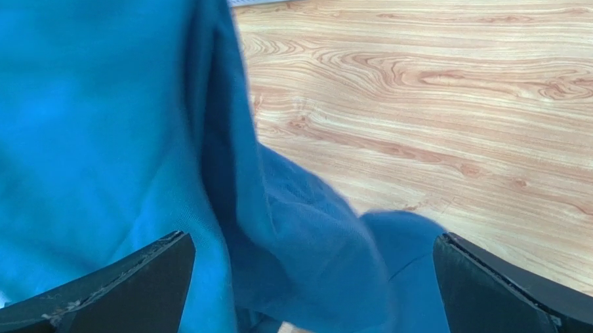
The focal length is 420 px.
Question: What's the camera's distance to the spot at pixel [388, 53]? A rough figure will do.
Answer: The depth of the spot at pixel [388, 53] is 53 centimeters.

Question: Is the spot at pixel [444, 46] farther from the camera than the spot at pixel [494, 244]?
Answer: Yes

Question: how far away is the spot at pixel [353, 166] from the camera in this shot
A rough figure will do.
Answer: The camera is separated from the spot at pixel [353, 166] by 49 centimeters.

Question: Along the viewing direction, how far away is the spot at pixel [555, 50]? A rough figure will do.
Answer: The estimated depth of the spot at pixel [555, 50] from the camera is 42 centimeters.

Question: Not the pixel distance, the real one: how far is the spot at pixel [555, 50] from the spot at pixel [428, 175]? A rough figure will do.
Answer: A string stretched from the spot at pixel [555, 50] to the spot at pixel [428, 175] would measure 18 centimeters.

